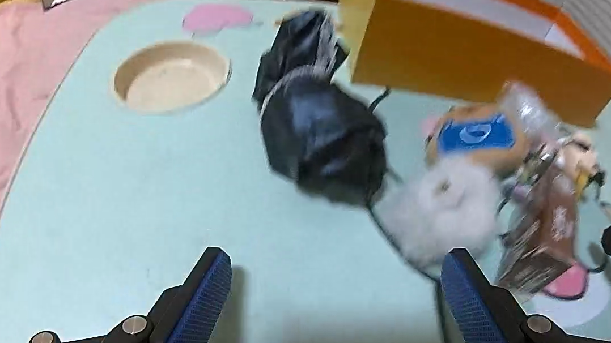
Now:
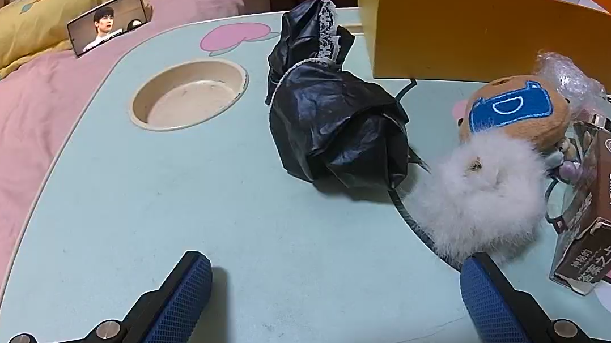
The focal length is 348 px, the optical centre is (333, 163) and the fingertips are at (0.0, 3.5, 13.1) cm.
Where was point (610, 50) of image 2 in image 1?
[572, 85]
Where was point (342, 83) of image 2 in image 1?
[335, 98]
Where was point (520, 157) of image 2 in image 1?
[482, 182]
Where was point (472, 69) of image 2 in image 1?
[442, 86]
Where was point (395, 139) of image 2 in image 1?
[378, 156]
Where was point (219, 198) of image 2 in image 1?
[207, 189]
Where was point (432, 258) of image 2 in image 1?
[400, 261]
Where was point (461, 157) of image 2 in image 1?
[432, 178]
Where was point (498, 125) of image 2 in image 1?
[465, 150]
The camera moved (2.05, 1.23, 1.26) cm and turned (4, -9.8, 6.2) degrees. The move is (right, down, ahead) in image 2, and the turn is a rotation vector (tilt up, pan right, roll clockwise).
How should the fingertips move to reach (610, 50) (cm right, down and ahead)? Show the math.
Match in image 1: (572, 85)
Lens distortion: too large to triangulate
Depth by eye ≈ 18.3 cm
Right of the camera ≈ 20.1 cm
Down from the camera ≈ -8.2 cm
Offset = (right, down, depth) − fingertips = (20.1, -8.2, 18.3) − (0.0, 3.5, 13.1) = (20.1, -11.7, 5.2) cm
Between the fingers? no
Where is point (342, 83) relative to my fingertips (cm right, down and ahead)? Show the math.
Match in image 1: (335, 98)
Lens distortion: small
With the camera's turn undone = (335, 98) rotated by (-4, 9.8, -6.2) degrees = (389, 119)
Disparity in x = 389 − 342 = 47 px
Pixels from centre = 389 − 333 = 56 px
Depth = (focal length × move right − pixels from centre × move ahead) / disparity = (348 × 2.05 − 56 × 1.26) / 47 = (713.4 − 70.56) / 47 = 642.84 / 47 = 13.7 cm
Right of the camera = (x − centre x) × depth / focal length = (342 − 333) × 13.7 / 348 = 0.4 cm
Down from the camera = (y − centre y) × depth / focal length = (83 − 163) × 13.7 / 348 = -3.1 cm
Offset = (right, down, depth) − fingertips = (0.4, -3.1, 13.7) − (0.0, 3.5, 13.1) = (0.4, -6.6, 0.6) cm
Between the fingers? no
